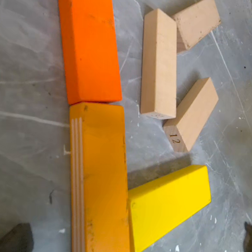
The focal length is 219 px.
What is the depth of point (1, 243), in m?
0.080
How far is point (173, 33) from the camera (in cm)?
17.4
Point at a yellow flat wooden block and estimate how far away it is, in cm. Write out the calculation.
Position in the image: (167, 208)
Endpoints: (148, 182), (179, 224)
Size in pixels = sqrt((179 - 148)**2 + (224 - 182)**2) = 52 px
Actual size ~ 3.6 cm
Depth = focal length * actual size / size in pixels = 219 * 3.6 / 52 = 15.2 cm
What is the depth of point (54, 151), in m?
0.111
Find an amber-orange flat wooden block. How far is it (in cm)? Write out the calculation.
Position in the image: (99, 195)
Endpoints: (71, 201), (127, 200)
Size in pixels = sqrt((127 - 71)**2 + (201 - 200)**2) = 56 px
Actual size ~ 3.1 cm
Depth = focal length * actual size / size in pixels = 219 * 3.1 / 56 = 12.1 cm
